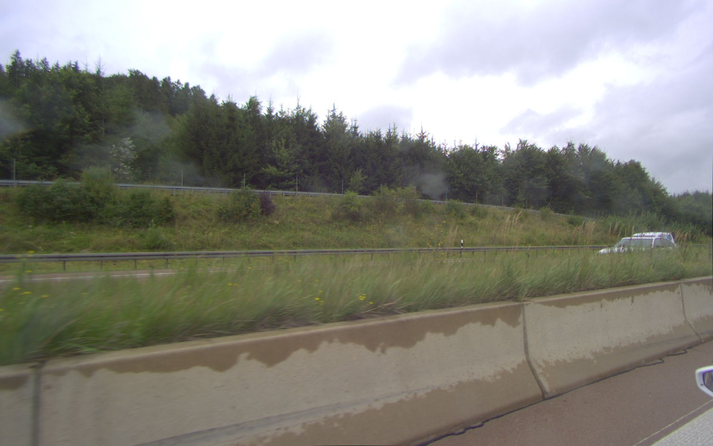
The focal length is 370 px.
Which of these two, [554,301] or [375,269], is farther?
[375,269]

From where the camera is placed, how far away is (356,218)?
3310cm

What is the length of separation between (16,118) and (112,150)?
6.56 metres

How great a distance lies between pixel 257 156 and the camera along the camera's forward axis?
4182 centimetres

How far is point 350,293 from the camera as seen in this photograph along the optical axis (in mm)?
2890

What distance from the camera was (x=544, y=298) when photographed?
371 centimetres

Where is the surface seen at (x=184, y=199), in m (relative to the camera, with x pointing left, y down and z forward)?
(13.39, -1.97, 28.05)

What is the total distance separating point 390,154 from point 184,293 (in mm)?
49063

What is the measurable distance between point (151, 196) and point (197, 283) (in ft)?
79.6

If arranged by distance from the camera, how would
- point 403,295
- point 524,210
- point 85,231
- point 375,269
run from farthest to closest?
1. point 524,210
2. point 85,231
3. point 375,269
4. point 403,295

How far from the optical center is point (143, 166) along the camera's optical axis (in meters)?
38.7

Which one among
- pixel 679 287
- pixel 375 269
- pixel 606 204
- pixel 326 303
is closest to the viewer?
pixel 326 303

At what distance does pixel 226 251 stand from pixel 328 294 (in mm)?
17963

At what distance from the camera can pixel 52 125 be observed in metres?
29.8

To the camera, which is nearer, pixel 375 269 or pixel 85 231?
pixel 375 269

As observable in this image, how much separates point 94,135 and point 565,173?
215 ft

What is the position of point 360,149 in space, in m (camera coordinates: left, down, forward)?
(-0.20, -10.36, 52.08)

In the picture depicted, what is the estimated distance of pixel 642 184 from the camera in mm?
73269

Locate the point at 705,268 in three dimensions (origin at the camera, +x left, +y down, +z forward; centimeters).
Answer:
(-578, 69, 611)

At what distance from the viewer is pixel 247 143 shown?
4075 cm

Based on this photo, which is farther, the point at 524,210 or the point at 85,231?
the point at 524,210

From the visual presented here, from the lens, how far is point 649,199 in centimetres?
7301

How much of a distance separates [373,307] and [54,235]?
2476 cm
